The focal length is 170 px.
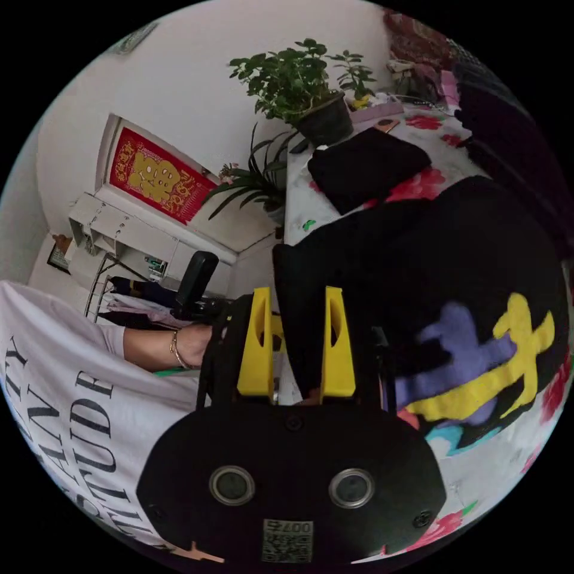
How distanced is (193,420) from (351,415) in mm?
54

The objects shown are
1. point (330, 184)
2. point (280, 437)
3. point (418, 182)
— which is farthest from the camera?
point (330, 184)

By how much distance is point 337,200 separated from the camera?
1.058 ft

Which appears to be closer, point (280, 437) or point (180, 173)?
point (280, 437)

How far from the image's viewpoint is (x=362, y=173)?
0.961 ft

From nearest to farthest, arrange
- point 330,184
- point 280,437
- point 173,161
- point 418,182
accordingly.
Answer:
1. point 280,437
2. point 418,182
3. point 330,184
4. point 173,161

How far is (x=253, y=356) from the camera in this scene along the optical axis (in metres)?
0.072

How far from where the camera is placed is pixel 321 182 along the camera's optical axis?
35.0 cm

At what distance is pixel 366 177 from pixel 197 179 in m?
1.386

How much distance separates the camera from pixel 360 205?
0.300 meters

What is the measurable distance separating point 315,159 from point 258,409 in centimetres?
53.0

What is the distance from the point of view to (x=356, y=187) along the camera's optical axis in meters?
0.294

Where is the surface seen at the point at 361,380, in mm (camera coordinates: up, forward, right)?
(-37, 61, 30)

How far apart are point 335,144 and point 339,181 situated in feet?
0.638

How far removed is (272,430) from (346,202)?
377mm

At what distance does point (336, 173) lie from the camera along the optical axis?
33.2cm

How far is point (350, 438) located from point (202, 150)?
1.324m

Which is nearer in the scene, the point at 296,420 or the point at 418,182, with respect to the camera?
the point at 296,420

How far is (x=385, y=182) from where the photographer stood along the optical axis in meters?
0.263

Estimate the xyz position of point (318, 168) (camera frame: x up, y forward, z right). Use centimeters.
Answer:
(32.3, 36.6, 7.8)

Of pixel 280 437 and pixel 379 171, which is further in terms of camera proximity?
pixel 379 171

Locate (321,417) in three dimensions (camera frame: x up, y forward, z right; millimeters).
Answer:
(-40, 45, 11)

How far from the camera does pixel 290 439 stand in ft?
0.130
